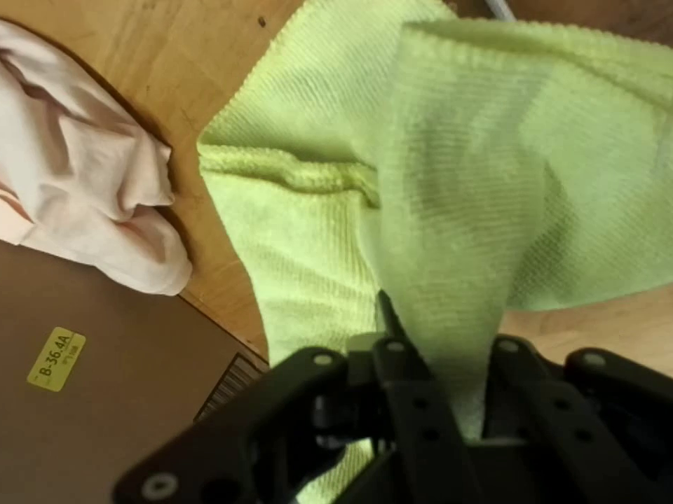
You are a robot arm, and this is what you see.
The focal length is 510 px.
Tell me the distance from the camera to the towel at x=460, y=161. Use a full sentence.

The towel at x=460, y=161 has a depth from the camera of 13.7 cm.

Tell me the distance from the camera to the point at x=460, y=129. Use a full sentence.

The point at x=460, y=129 has a depth from the camera of 13.5 cm.

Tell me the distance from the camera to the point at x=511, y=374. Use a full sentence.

The point at x=511, y=374 has a depth from the camera of 11.6 cm.

